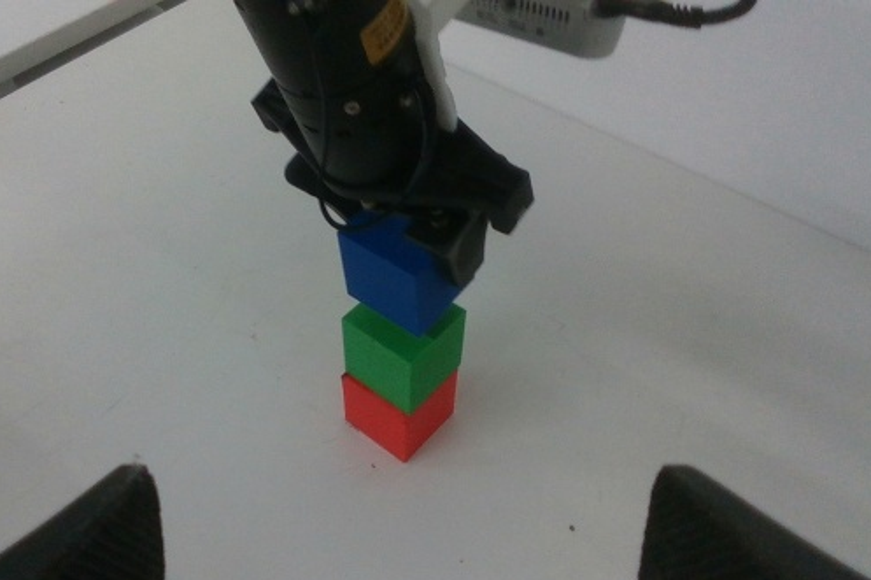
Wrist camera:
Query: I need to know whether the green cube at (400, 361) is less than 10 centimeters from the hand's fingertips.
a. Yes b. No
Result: b.
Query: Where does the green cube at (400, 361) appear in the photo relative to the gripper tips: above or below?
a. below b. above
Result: b.
